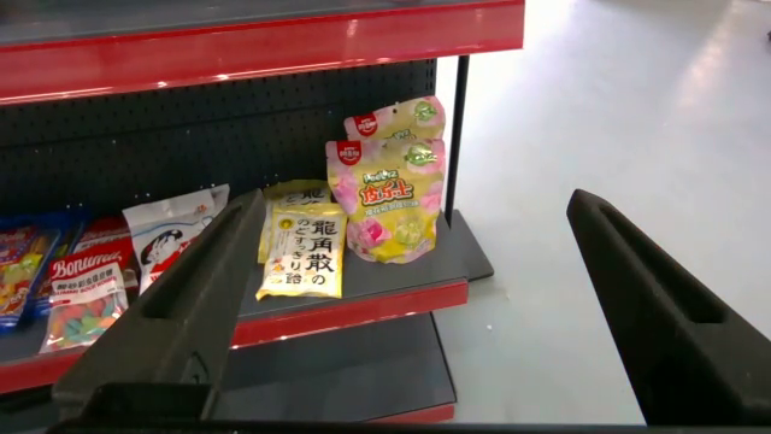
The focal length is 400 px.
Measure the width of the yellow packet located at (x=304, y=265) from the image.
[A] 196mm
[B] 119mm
[B] 119mm

